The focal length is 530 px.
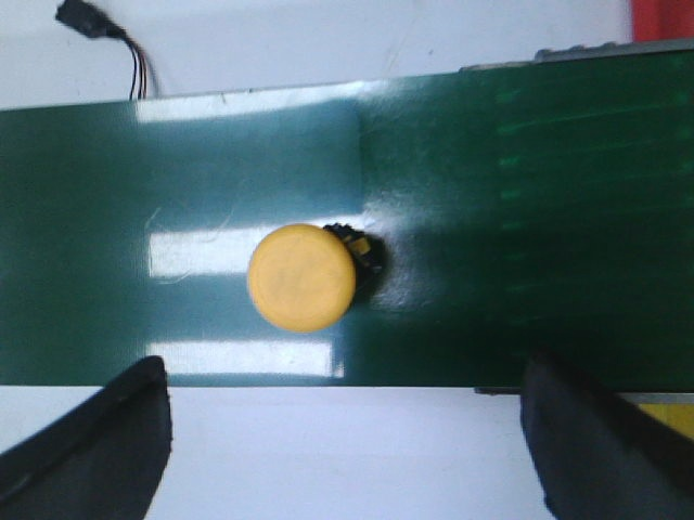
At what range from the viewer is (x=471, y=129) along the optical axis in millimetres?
241

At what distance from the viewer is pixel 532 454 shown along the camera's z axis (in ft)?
0.37

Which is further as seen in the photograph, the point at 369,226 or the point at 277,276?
the point at 369,226

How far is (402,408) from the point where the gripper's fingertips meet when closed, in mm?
211

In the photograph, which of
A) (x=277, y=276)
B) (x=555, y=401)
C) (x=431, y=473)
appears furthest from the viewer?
(x=431, y=473)

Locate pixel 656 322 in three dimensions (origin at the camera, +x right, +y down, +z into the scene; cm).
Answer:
(13.3, 3.2, 23.0)

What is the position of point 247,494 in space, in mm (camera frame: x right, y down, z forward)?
(-59, 152, 330)

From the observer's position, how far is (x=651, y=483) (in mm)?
72

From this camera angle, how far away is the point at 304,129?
252 millimetres

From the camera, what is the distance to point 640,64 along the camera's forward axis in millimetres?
231

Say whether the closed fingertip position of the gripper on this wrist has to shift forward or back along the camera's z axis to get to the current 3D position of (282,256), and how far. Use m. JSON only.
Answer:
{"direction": "forward", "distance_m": 0.066}

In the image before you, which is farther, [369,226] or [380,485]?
[380,485]

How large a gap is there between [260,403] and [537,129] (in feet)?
0.73

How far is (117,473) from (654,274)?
222 mm

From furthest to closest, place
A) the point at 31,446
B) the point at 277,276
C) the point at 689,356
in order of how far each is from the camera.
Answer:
the point at 689,356
the point at 277,276
the point at 31,446

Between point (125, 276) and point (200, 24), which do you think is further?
point (200, 24)

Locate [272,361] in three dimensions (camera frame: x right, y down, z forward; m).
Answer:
(-0.034, 0.054, 0.255)

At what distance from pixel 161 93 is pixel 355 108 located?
0.15 meters

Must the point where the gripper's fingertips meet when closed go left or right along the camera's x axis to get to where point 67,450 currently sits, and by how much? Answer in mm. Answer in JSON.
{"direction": "left", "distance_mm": 43}

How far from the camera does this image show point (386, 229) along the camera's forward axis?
247 millimetres

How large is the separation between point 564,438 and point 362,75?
0.26 m

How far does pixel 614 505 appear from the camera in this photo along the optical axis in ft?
0.27

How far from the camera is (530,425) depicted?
0.11 m

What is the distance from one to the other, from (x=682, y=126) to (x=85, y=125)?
276mm

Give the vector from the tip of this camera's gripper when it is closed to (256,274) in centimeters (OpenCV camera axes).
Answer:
(-3.3, -2.2, 6.9)

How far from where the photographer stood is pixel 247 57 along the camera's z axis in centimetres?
32.9

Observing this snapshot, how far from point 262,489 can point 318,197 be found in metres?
0.19
